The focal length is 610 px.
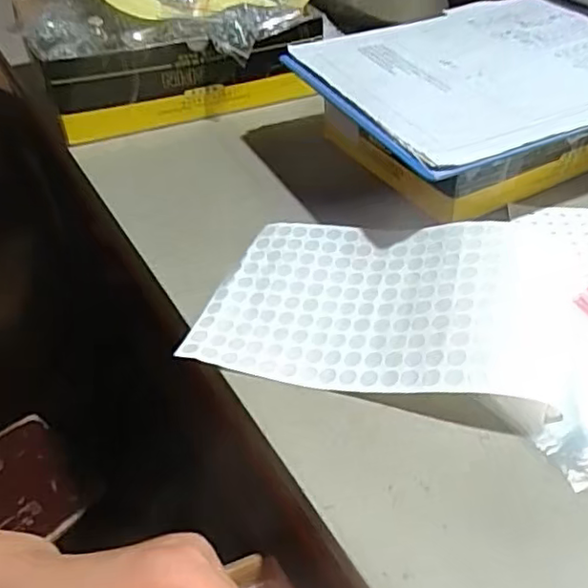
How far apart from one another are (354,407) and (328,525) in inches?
2.65

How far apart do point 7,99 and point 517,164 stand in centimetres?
111.5

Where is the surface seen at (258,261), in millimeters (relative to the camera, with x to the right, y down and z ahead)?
(-22, -21, 414)

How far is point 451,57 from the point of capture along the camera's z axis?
1.566 feet

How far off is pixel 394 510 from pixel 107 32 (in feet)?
1.526

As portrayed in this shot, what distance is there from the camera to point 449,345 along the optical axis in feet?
1.058

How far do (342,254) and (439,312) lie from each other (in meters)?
0.086

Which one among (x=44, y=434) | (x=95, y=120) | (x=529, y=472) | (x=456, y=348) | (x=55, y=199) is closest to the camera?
(x=529, y=472)

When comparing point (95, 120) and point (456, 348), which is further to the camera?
point (95, 120)

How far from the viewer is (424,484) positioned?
28.6 centimetres

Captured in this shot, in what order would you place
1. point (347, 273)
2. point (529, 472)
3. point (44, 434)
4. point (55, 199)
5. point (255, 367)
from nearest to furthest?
point (529, 472)
point (255, 367)
point (347, 273)
point (44, 434)
point (55, 199)

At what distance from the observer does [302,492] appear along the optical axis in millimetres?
289

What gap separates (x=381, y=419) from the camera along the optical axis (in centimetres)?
31.6

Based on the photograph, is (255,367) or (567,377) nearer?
(567,377)

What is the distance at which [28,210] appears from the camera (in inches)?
52.23

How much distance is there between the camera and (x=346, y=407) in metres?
0.324

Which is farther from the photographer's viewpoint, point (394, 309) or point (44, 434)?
point (44, 434)

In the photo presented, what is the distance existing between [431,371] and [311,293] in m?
0.100

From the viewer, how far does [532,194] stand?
0.474 metres

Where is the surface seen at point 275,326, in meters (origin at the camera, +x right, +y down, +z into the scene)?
(-0.009, 0.020, 0.372)

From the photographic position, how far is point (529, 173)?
457 millimetres

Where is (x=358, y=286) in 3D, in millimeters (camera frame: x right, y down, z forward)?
(42, -4, 380)

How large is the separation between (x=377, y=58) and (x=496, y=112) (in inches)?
4.97
